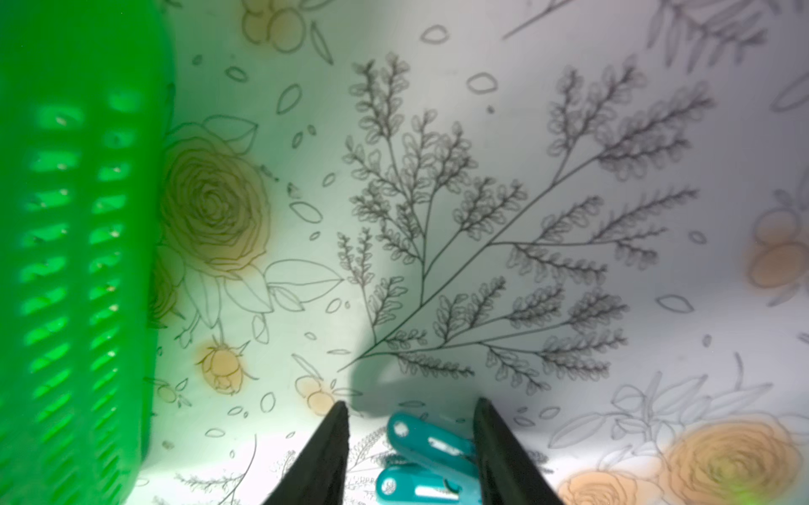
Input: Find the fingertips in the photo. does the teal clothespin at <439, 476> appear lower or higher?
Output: lower
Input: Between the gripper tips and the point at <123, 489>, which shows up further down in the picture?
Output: the point at <123, 489>
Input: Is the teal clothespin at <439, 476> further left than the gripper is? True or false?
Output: false
